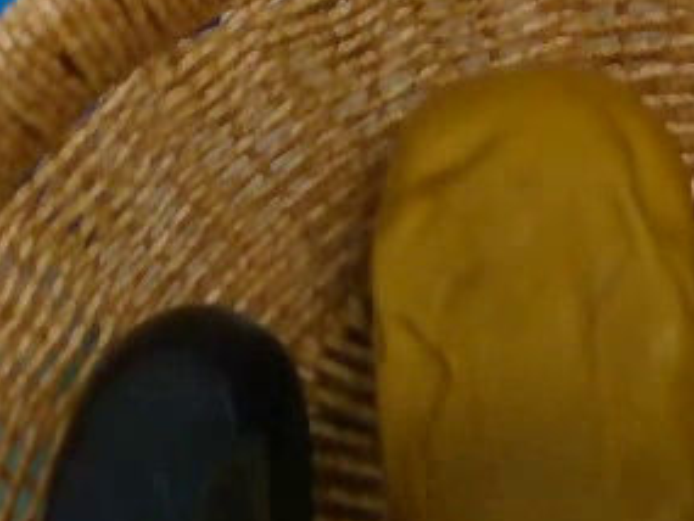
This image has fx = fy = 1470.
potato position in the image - (x=551, y=381)
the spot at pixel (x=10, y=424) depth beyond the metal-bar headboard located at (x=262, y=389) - not in this picture
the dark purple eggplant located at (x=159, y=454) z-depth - 22.2 cm
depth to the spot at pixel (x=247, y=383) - 22.9 cm
